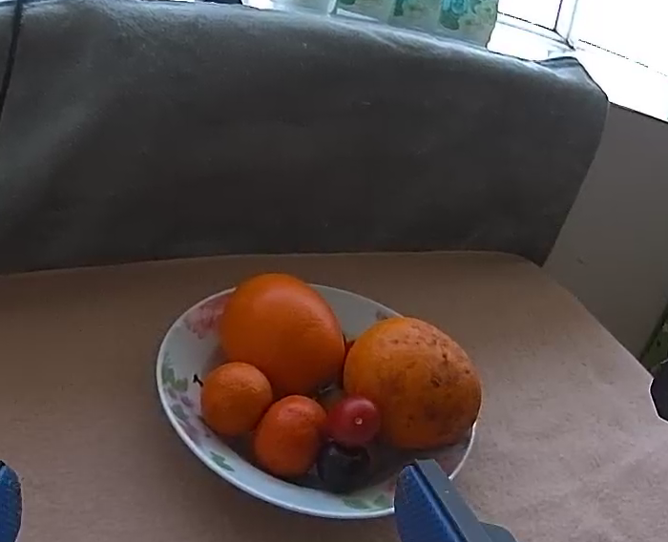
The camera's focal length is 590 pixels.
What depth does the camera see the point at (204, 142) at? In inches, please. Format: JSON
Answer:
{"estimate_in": 14.1}
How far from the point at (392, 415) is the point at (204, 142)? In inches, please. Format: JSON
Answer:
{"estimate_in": 8.0}
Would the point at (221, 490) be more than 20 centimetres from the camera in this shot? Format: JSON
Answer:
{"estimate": true}
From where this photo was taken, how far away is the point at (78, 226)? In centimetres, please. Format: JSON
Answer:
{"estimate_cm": 34.6}
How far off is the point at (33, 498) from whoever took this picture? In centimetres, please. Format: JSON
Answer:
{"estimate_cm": 23.5}
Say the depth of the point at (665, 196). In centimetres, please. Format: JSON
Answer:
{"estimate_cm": 63.8}
